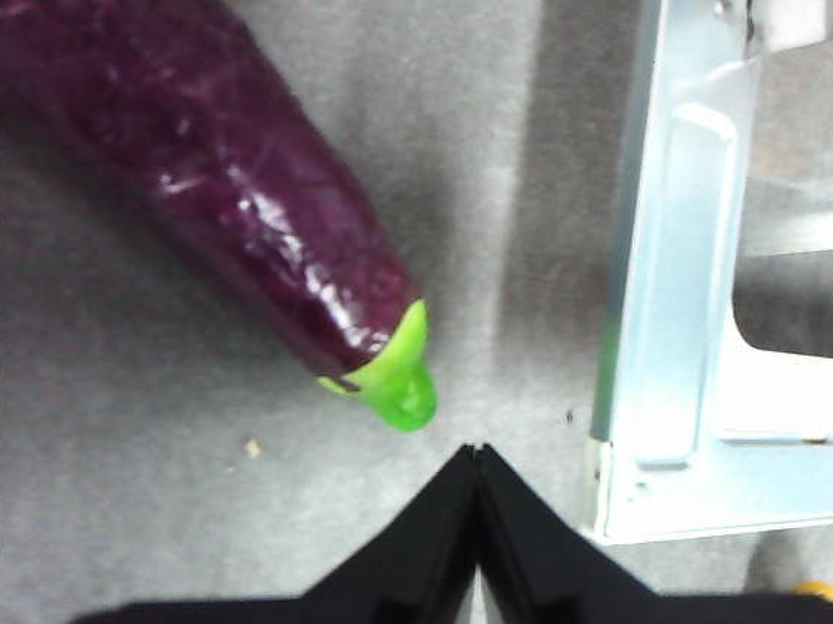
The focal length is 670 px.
Depth of the purple eggplant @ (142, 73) from the viewer in inches? Round it. approx. 4 in
What's the left-right separation from the fingertips to the purple eggplant in inches? Round it. left by 2 in
To aim at the purple eggplant, must I shift up or down in what my camera sees? up
